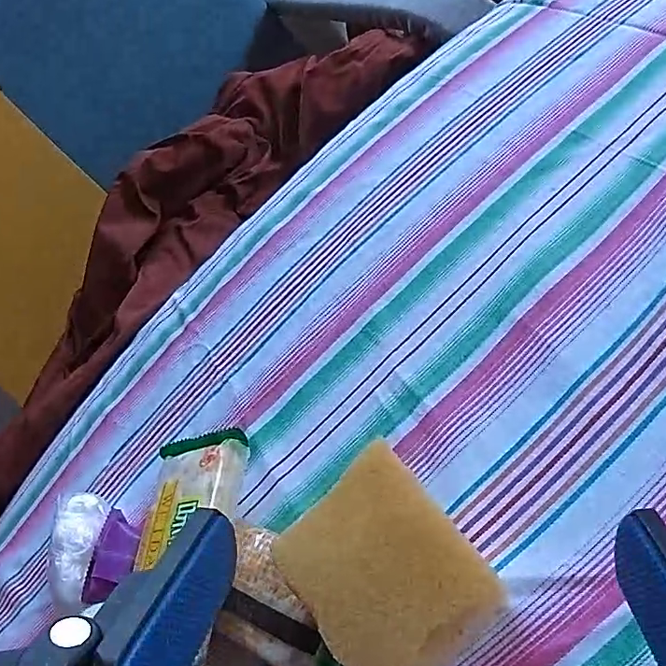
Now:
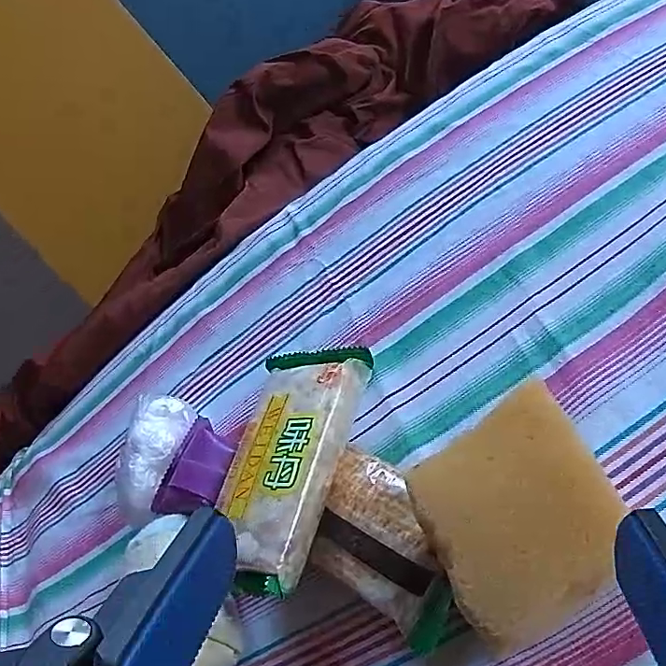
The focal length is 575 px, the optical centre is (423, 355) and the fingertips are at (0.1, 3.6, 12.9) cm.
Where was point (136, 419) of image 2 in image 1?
[57, 518]
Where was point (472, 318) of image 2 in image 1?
[339, 383]
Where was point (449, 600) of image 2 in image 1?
[332, 656]
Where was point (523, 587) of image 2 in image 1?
[386, 638]
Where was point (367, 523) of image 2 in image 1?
[259, 592]
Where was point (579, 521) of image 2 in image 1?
[431, 570]
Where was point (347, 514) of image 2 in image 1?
[241, 585]
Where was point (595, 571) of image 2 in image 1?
[452, 615]
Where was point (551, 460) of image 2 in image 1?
[399, 516]
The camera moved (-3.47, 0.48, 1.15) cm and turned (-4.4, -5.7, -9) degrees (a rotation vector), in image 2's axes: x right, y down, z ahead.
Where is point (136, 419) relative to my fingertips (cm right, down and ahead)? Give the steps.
Same point in image 1: (57, 518)
Lens distortion: too large to triangulate
Depth: about 27.5 cm
Right of the camera: about -15.1 cm
Down from the camera: about 3.4 cm
Offset = (right, down, depth) - fingertips = (-15.1, 3.4, 27.5) - (0.1, 3.6, 12.9) = (-15.2, -0.2, 14.6) cm
Between the fingers? no
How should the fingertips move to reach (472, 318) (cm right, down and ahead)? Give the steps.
Same point in image 1: (339, 383)
Lens distortion: small
Corrected for the turn = (339, 383) rotated by (4.4, 5.7, 9) degrees = (397, 330)
Shift in x = 397 - 472 = -75 px
Pixels from centre = 397 - 423 = -26 px
Depth = (focal length * move right - pixels from centre * move ahead) / shift = (575 * (-3.47) - (-26) * 1.15) / (-75) = (-1995.25 - (-29.9)) / (-75) = -1965.35 / (-75) = 26.2 cm
Right of the camera = (x - centre x) * depth / focal length = (472 - 423) * 26.2 / 575 = 2.2 cm
Down from the camera = (y - centre y) * depth / focal length = (318 - 355) * 26.2 / 575 = -1.7 cm
Offset = (right, down, depth) - fingertips = (2.2, -1.7, 26.2) - (0.1, 3.6, 12.9) = (2.1, -5.3, 13.3) cm
Between the fingers? no
